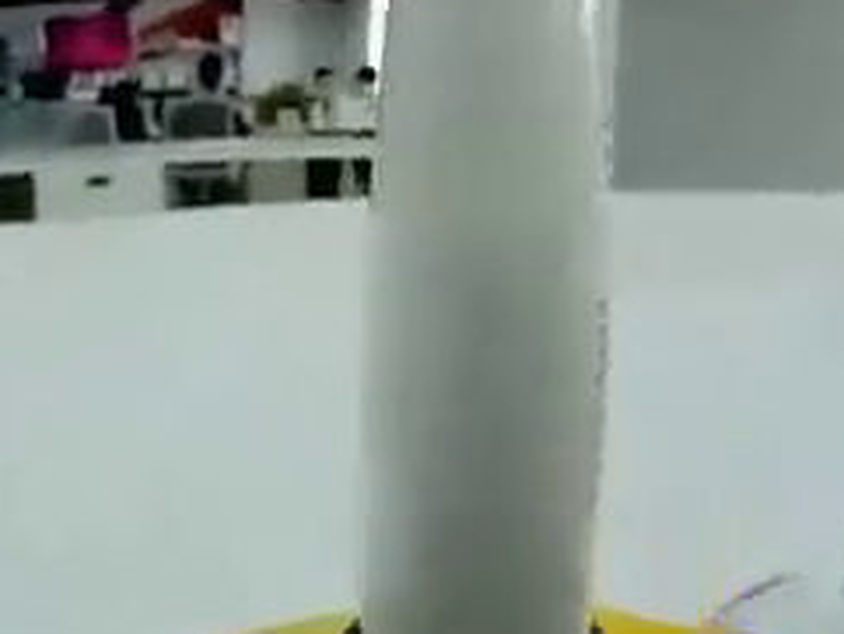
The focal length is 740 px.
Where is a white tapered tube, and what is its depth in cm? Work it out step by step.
Location: (481, 383)
Endpoints: (380, 135), (600, 138)
Span in pixels = √((600 - 380)² + (138 - 135)²) = 220 px
Physical span ≈ 2.5 cm
Depth = focal length · physical span / span in pixels = 740 · 2.5 / 220 = 8.4 cm
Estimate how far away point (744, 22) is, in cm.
312.0
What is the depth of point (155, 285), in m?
0.512
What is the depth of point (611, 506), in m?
0.228
